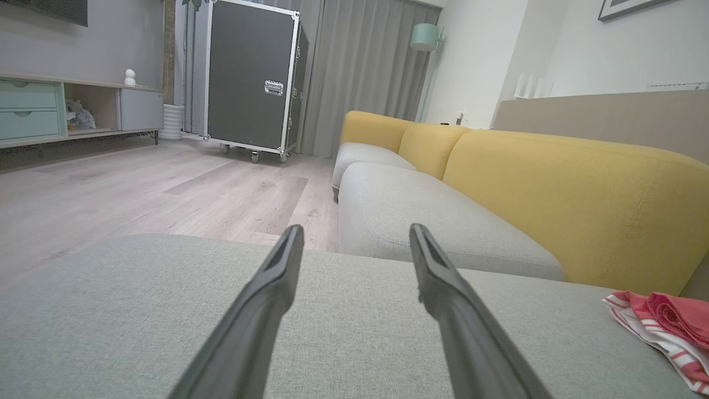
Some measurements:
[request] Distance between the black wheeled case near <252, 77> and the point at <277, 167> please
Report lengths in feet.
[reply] 2.6 feet
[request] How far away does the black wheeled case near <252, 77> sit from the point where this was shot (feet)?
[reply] 7.5 feet
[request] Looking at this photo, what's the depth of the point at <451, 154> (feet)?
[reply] 5.4 feet
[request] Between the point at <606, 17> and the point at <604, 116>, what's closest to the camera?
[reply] the point at <604, 116>
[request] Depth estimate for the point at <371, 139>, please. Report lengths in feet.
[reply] 9.1 feet
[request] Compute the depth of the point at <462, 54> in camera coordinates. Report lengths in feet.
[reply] 7.9 feet
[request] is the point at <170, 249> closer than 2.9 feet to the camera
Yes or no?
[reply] yes
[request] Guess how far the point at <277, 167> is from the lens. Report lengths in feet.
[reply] 8.2 feet
